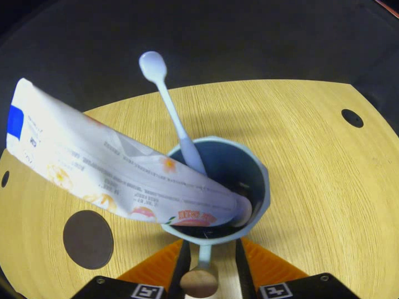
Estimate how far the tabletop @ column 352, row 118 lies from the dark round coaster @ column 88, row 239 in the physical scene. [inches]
I'd say 20.1 inches.

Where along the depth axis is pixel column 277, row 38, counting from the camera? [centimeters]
It's about 21.9 centimeters away.

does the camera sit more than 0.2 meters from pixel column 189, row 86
Yep.

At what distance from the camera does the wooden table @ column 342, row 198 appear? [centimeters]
17.4 centimeters or so.

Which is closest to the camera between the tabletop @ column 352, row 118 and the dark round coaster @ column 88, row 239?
The dark round coaster is closer to the camera.

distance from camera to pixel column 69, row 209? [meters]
Roughly 0.196 meters.

